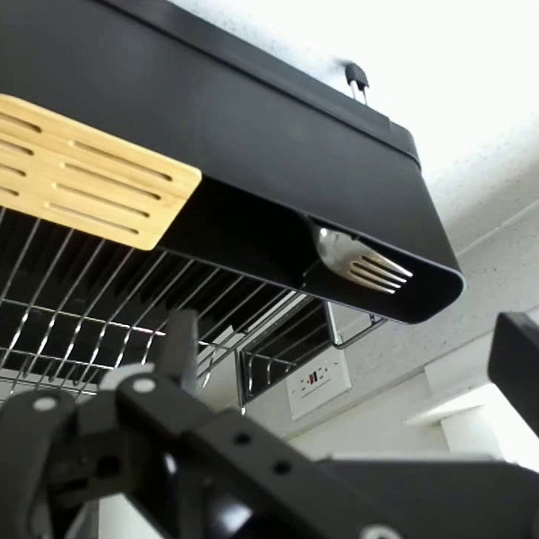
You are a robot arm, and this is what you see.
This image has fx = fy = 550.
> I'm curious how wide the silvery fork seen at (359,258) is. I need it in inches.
Around 0.9 in across.
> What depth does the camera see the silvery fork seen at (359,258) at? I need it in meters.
Roughly 0.311 m from the viewpoint.
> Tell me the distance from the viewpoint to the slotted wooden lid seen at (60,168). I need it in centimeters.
Approximately 23.7 cm.
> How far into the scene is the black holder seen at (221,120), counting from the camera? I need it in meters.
0.283 m, roughly.
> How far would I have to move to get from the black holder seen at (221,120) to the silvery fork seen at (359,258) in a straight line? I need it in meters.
Estimated: 0.108 m.
